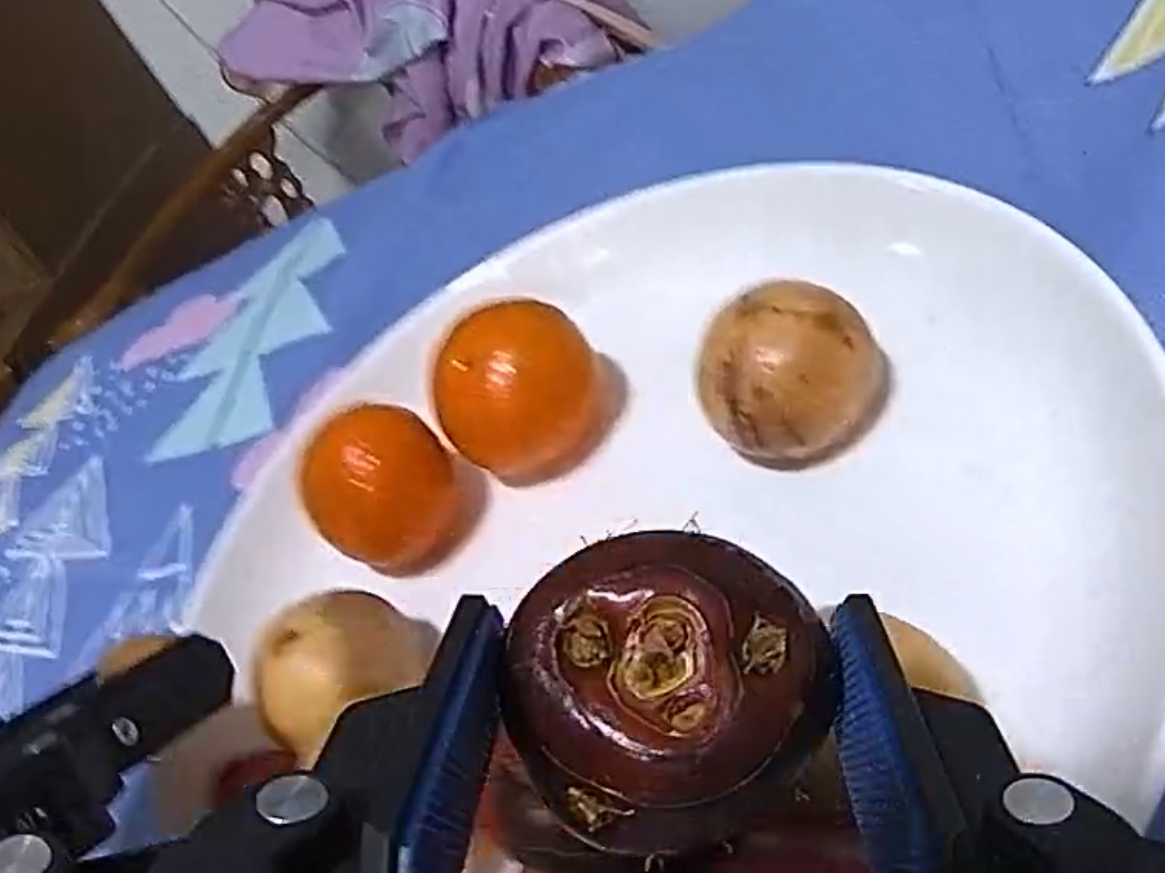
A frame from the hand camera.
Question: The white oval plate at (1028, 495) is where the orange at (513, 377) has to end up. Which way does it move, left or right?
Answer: right

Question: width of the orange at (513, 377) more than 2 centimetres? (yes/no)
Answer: yes

